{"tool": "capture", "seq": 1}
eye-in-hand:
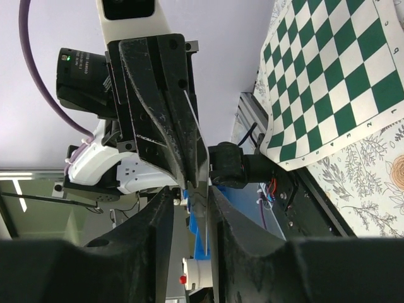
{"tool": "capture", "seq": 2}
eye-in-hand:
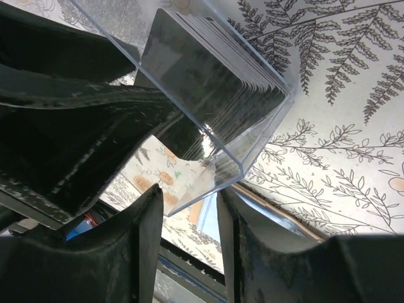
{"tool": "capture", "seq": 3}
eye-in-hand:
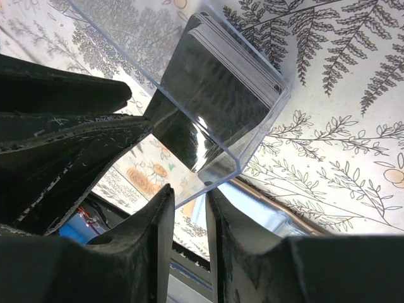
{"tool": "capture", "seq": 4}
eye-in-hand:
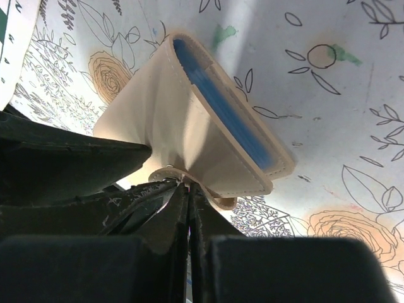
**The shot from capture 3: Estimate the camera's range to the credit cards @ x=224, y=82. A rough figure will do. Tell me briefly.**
Roughly 12cm.

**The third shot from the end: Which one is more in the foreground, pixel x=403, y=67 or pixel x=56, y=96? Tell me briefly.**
Should be pixel x=56, y=96.

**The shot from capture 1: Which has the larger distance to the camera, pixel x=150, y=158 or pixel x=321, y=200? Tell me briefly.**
Pixel x=321, y=200 is the more distant one.

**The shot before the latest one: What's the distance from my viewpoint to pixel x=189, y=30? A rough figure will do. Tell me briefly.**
About 12cm from the camera.

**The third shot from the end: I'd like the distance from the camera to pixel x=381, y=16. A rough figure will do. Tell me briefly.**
Estimated at 10cm.

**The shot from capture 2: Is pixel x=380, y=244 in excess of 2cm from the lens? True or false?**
True.

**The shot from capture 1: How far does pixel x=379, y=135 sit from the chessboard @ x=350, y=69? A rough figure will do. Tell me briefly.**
It's about 10cm.

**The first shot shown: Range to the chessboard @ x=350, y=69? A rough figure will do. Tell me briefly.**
I'd estimate 38cm.

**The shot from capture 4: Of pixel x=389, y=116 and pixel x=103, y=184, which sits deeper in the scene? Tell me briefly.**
Pixel x=103, y=184 is further.

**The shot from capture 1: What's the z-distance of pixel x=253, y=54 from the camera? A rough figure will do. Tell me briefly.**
About 76cm from the camera.

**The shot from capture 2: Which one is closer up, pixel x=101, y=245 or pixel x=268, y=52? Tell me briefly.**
Pixel x=101, y=245 is closer.

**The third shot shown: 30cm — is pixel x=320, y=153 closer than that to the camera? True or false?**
True.

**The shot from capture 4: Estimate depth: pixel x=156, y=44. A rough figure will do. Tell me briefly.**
It's roughly 12cm from the lens.

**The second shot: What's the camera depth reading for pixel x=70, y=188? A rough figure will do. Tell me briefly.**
Depth: 12cm.

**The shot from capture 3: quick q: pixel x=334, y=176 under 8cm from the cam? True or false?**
False.

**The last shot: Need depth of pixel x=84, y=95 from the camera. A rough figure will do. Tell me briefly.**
Estimated at 18cm.

